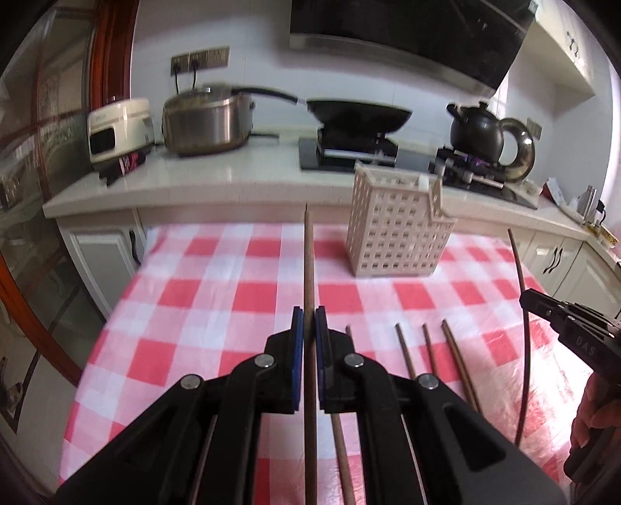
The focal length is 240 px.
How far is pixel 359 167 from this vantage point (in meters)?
0.309

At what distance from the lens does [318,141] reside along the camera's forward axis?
25.99 inches

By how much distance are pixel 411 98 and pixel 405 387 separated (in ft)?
3.609

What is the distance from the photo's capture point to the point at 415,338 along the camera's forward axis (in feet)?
0.863

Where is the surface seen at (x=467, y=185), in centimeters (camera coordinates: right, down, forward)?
(42.4, -18.8, 52.2)

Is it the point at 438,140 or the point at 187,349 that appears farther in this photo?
the point at 438,140

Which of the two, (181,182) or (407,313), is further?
(181,182)

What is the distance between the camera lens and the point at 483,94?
68.4cm

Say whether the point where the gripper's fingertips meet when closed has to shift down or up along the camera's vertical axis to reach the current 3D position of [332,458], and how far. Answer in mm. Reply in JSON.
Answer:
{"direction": "down", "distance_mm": 140}

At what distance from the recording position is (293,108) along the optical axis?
82.7 cm

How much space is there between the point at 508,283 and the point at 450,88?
93.5cm

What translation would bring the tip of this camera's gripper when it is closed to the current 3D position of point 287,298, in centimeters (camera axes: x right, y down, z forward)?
(-2.9, 2.2, 18.1)

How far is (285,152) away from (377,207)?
420 mm

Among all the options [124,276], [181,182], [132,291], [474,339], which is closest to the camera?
[474,339]

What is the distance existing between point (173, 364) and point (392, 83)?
110.9 centimetres

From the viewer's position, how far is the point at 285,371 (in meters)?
0.071

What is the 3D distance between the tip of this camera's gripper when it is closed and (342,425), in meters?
0.134

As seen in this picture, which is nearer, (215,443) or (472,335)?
(215,443)

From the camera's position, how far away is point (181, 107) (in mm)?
468

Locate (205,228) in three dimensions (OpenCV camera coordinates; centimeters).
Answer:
(-21.0, -5.5, 44.7)

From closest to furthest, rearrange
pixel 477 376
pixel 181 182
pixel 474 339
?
pixel 477 376
pixel 474 339
pixel 181 182

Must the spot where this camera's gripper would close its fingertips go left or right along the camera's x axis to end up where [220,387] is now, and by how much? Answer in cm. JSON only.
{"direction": "left", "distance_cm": 2.8}

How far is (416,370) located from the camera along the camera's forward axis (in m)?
0.226

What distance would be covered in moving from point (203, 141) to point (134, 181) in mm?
213

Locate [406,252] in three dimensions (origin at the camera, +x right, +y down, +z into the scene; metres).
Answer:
(0.141, -0.005, 0.330)

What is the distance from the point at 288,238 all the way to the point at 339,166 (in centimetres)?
19.6

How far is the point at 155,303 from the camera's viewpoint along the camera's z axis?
277mm
